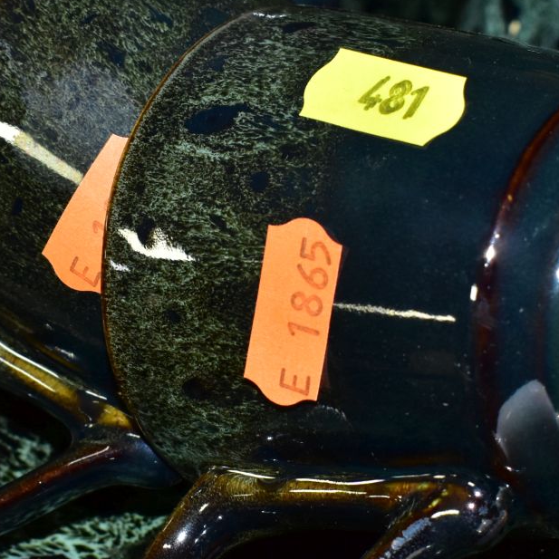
- the point at column 145, row 198 depth value: 32 centimetres.
- the upturned pottery cup at column 423, row 306 depth value: 30 centimetres.
- the auction tag at column 293, row 312 ↔ the upturned pottery cup at column 423, row 306 distance: 2 centimetres.
- lens-to-auction tag at column 293, row 312 distance: 31 centimetres.
- estimated depth of the point at column 491, row 452: 31 centimetres.
- the point at column 25, row 37 depth value: 35 centimetres.
- the point at column 288, row 153 observed depth: 31 centimetres.
